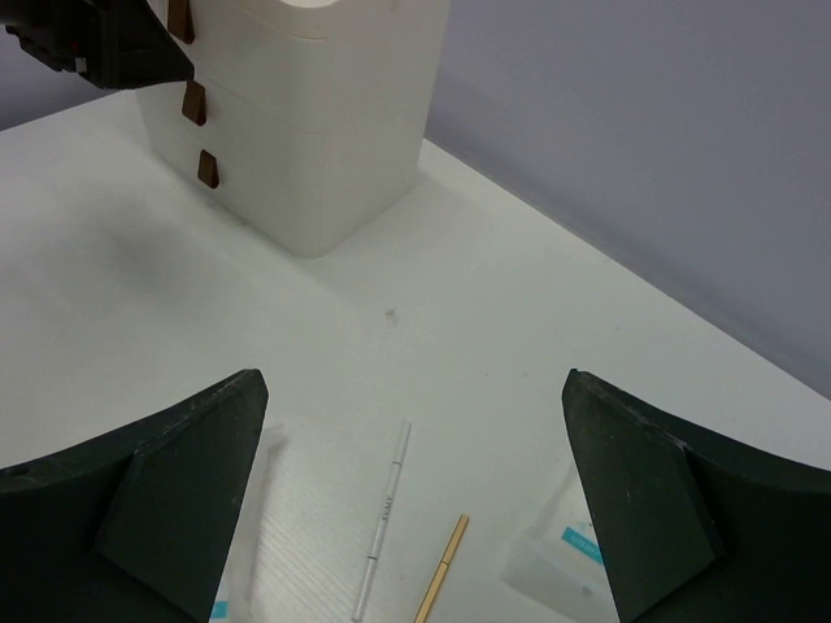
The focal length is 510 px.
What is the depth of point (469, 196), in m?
0.633
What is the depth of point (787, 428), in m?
0.496
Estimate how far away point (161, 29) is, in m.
0.351
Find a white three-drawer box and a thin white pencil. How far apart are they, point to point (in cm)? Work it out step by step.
White three-drawer box: at (312, 117), depth ~ 39.9 cm
Thin white pencil: at (384, 518), depth ~ 38.4 cm
Offset in the image plane ~ 31.3 cm
Depth offset = 39.9 - 38.4 = 1.5 cm
Total distance = sqrt(offset in the image plane**2 + depth offset**2) = sqrt(31.3**2 + 1.5**2) = 31.3 cm
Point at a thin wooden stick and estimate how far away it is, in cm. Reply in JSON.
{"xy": [442, 571], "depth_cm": 36.7}
